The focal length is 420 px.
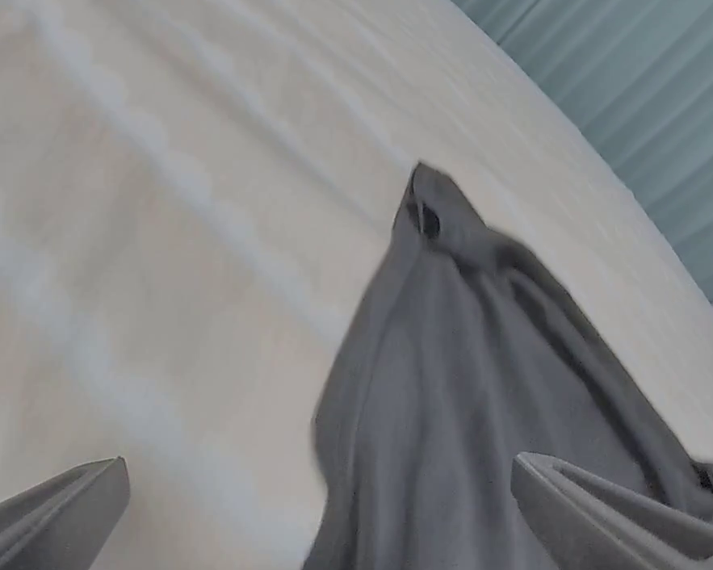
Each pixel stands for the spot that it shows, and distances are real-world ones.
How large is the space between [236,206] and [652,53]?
1.54m

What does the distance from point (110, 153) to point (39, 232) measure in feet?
0.15

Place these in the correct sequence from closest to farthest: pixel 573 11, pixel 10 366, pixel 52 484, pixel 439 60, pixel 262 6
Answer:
pixel 52 484 < pixel 10 366 < pixel 262 6 < pixel 439 60 < pixel 573 11

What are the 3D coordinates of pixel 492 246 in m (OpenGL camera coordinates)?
(0.078, 0.022, -0.234)

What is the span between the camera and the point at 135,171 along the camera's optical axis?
0.463ft

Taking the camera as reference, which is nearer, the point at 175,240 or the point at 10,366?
the point at 10,366

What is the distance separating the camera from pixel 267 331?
0.14 meters

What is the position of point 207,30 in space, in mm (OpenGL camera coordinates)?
(-88, 154, -217)

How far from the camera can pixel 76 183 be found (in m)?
0.12

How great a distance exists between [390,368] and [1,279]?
0.14 metres

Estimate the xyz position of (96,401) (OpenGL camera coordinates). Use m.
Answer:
(-0.070, -0.032, -0.099)

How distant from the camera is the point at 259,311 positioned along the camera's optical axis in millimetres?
146

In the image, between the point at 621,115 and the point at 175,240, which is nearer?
the point at 175,240

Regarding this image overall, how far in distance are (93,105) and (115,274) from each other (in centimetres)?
8.0

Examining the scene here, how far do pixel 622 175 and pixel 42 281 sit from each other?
1.65 m

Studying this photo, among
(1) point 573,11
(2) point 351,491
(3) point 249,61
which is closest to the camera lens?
(2) point 351,491

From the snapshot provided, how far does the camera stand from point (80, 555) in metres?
0.07

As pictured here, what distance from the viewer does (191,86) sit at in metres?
0.18

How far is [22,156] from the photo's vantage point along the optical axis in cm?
11.4

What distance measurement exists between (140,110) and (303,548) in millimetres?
176

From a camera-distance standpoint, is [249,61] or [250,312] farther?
[249,61]

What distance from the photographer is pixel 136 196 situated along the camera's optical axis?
0.14m

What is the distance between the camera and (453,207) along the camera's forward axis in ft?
0.80
